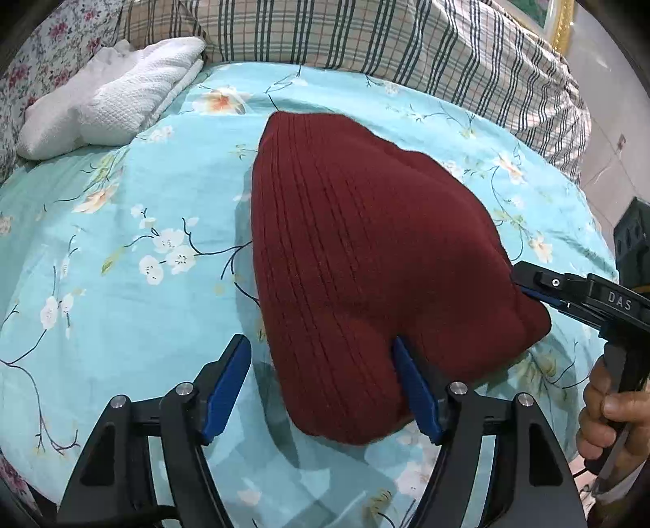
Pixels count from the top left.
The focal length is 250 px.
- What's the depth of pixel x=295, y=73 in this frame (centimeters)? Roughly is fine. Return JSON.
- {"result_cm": 38}
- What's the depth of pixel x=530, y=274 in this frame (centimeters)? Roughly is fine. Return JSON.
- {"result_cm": 13}
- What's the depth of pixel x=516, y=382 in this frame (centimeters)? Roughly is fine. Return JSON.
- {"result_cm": 15}
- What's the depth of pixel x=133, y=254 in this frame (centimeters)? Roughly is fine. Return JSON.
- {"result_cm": 15}
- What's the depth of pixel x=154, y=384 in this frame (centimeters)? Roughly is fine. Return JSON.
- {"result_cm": 11}
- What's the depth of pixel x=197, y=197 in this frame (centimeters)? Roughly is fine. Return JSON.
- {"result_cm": 20}
